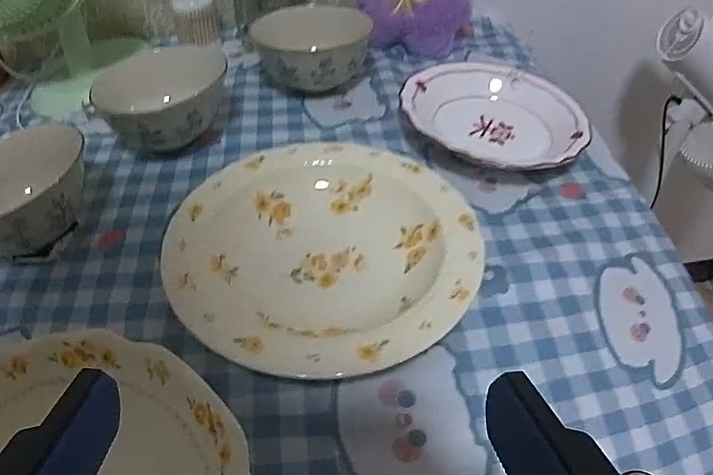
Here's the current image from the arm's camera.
Measured from the camera, the round yellow-flowered plate at (316, 260) is 35.1 centimetres away.
The width across the round yellow-flowered plate at (316, 260) works out to 20.1 centimetres.
Measured from the camera, the small pink-trimmed plate at (499, 115) is 46.4 centimetres away.
